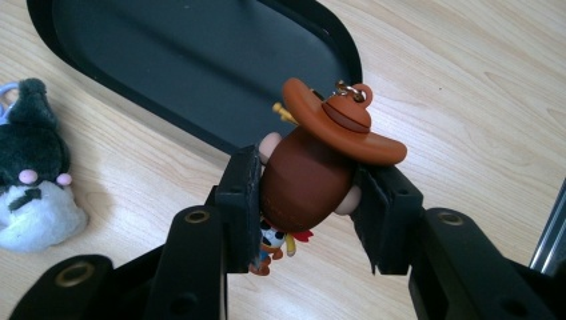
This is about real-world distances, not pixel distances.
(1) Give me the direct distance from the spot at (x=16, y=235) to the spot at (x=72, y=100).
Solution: 12.1 cm.
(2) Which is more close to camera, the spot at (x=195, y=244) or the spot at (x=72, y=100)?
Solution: The spot at (x=195, y=244).
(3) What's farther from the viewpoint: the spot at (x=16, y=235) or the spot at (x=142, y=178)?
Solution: The spot at (x=142, y=178).
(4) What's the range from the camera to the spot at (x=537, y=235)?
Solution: 28.5 cm.
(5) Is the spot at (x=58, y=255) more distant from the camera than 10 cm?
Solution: Yes.
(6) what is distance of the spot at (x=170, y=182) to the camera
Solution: 26.0 cm.
